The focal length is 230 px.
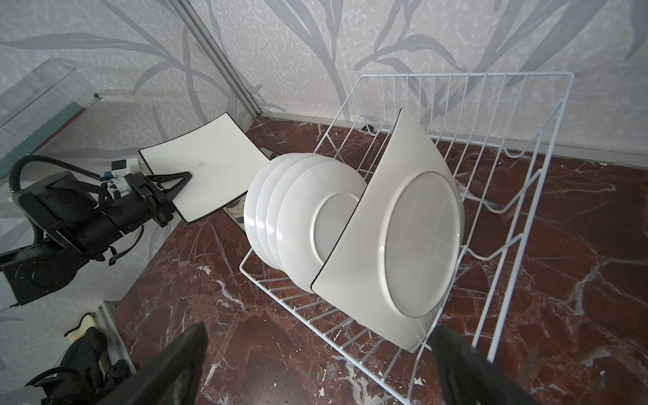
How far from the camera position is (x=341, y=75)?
0.54 m

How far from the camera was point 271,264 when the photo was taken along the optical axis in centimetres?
37.2

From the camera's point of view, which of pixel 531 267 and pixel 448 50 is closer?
pixel 531 267

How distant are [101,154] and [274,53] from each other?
1.638ft

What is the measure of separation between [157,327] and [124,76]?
1.903 feet

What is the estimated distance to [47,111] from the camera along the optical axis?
1.439 ft

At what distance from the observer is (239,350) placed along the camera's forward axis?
16.98 inches

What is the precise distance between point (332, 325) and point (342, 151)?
0.37 m

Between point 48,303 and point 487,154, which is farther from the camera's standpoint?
point 48,303

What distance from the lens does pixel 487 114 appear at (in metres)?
0.42

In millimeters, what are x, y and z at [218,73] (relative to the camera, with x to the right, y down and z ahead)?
(-314, -394, 732)

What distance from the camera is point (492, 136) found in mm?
438

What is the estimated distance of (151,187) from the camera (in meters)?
0.42

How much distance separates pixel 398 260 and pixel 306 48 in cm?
50.3

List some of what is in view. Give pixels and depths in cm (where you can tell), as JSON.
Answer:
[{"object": "square cream plate", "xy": [385, 224], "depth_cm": 22.1}, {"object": "white wire dish rack", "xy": [525, 195]}]

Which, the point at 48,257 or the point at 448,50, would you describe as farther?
the point at 448,50

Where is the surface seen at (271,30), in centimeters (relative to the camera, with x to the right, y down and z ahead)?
(-10.6, -38.6, 53.9)

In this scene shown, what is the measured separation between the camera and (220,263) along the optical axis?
55.4 centimetres
